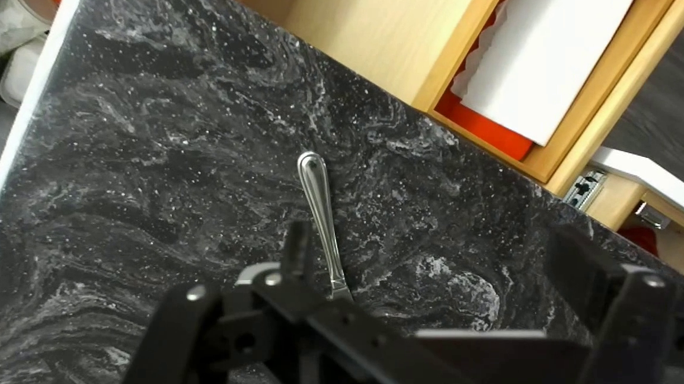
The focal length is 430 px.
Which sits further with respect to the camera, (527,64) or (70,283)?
(527,64)

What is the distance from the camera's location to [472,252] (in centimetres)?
36.2

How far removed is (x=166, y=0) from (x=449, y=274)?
0.295 m

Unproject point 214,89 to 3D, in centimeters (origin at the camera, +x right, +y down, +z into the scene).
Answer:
(-8.9, -7.2, 30.8)

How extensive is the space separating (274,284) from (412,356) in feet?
0.148

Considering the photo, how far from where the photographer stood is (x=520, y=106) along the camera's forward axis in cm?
46.6

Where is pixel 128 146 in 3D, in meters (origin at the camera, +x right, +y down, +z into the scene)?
(-0.152, -0.033, 0.314)

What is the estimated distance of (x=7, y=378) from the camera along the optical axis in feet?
1.166

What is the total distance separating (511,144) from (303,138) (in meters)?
0.264

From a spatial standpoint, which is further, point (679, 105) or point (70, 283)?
point (679, 105)

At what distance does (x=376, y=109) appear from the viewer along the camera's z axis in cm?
32.2

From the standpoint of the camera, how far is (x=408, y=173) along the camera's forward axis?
338 mm

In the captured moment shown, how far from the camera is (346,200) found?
340 millimetres

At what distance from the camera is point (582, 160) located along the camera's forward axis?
1.407 feet

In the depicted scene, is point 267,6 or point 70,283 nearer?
point 70,283

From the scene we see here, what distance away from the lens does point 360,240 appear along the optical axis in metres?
0.350

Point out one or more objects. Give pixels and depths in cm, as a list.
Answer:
- knife (322, 213): 33.4 cm

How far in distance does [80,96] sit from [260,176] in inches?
5.19
